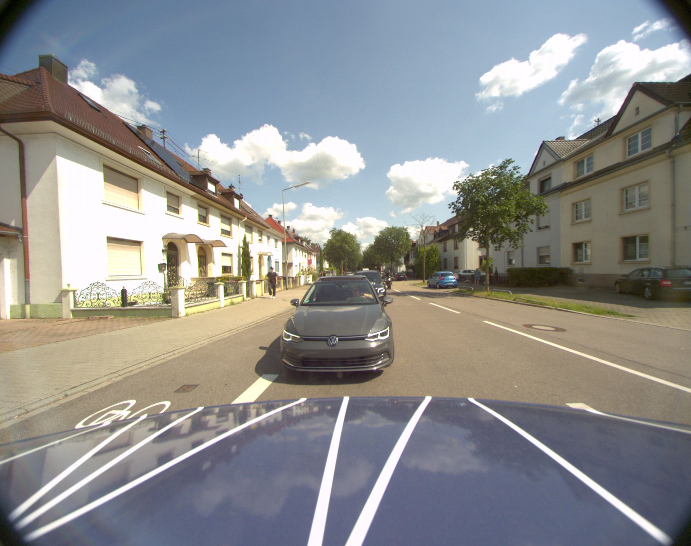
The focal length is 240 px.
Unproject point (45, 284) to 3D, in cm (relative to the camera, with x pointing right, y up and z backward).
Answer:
(-982, -28, -792)

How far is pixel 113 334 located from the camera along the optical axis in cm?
640

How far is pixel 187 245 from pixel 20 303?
6.79 metres

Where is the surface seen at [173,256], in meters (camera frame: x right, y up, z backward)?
(-9.48, 1.03, -13.29)

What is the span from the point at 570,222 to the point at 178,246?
26730 millimetres

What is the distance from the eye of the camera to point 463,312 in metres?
9.34

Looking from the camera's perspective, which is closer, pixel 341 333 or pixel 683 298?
pixel 341 333

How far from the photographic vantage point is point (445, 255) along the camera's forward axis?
142 ft

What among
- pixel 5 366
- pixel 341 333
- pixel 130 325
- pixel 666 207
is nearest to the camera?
pixel 341 333

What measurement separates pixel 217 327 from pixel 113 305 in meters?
5.69

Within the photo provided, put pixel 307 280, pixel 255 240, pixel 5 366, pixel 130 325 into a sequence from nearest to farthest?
pixel 5 366
pixel 130 325
pixel 255 240
pixel 307 280

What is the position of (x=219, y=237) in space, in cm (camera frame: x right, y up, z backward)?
(-911, 276, -1736)

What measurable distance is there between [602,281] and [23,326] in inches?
1109

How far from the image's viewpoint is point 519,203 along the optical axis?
13.9m

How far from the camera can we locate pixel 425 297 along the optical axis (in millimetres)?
14652

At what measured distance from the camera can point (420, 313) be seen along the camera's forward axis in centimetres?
945

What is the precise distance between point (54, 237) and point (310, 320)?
9.82 meters

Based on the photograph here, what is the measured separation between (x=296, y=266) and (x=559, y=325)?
3673 cm

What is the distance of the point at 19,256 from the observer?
7.91 meters

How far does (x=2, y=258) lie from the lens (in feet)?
25.6

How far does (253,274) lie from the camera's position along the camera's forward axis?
75.4ft

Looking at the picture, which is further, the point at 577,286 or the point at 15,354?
the point at 577,286

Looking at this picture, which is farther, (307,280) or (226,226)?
(307,280)
